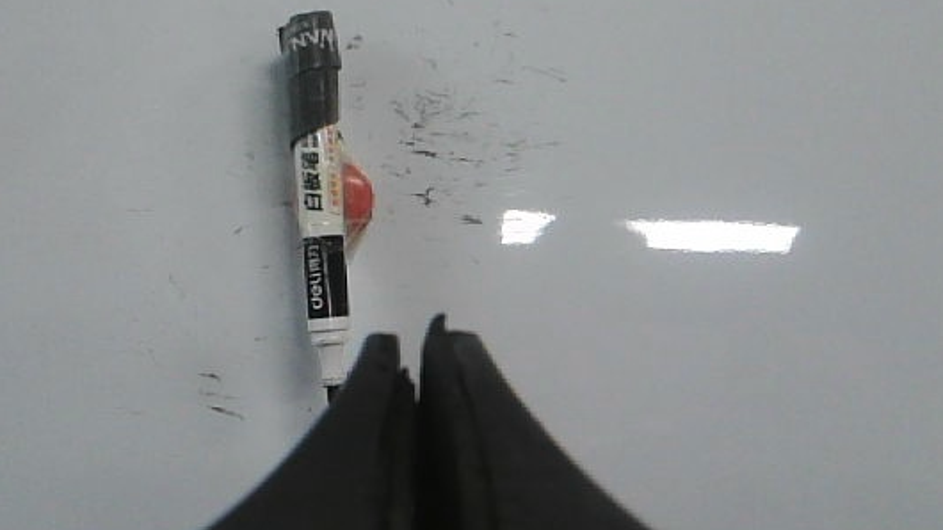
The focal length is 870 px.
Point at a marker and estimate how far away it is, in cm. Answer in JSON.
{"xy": [308, 41], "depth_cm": 30.5}
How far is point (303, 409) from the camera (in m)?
0.322
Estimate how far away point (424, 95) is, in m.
0.331
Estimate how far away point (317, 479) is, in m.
0.082
